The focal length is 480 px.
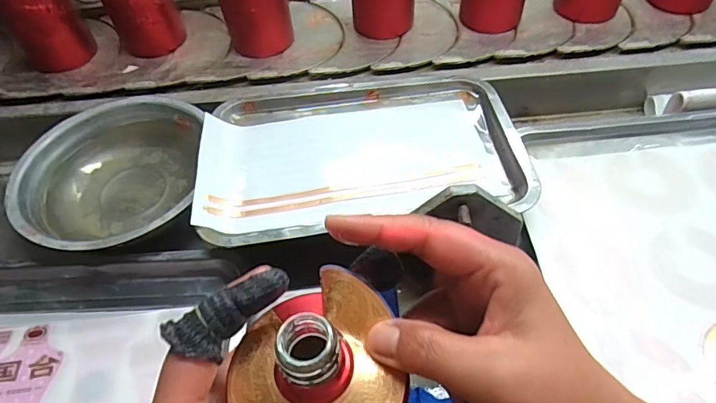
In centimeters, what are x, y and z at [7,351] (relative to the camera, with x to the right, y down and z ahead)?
(-30.2, 12.9, 41.0)

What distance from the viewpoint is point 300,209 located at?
43.5cm

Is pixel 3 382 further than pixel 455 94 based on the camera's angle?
No

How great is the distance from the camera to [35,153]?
1.630 ft

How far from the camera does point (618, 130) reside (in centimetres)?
52.3

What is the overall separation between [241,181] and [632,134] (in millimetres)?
424

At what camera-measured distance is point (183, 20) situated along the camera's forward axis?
68.0cm

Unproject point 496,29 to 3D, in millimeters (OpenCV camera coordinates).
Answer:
(181, -225, 621)

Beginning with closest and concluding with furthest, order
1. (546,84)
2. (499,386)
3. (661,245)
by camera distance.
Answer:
(499,386) < (661,245) < (546,84)

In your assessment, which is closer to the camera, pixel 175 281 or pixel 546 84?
pixel 175 281

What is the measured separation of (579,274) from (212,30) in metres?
0.554

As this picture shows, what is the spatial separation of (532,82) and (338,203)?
311mm

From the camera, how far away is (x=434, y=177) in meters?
0.448

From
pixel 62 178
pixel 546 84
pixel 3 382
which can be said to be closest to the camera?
pixel 3 382

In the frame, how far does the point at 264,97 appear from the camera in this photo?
52.9 centimetres

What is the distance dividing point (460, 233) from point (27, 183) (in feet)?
1.522

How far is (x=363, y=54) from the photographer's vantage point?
2.007 feet

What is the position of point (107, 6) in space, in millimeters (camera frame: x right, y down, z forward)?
(-309, -241, 589)

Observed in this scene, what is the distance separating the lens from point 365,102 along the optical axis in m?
0.534

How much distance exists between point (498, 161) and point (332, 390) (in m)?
0.318

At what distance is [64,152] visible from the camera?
20.03 inches

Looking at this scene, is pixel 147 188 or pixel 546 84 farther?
pixel 546 84

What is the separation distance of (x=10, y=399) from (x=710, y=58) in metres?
0.805
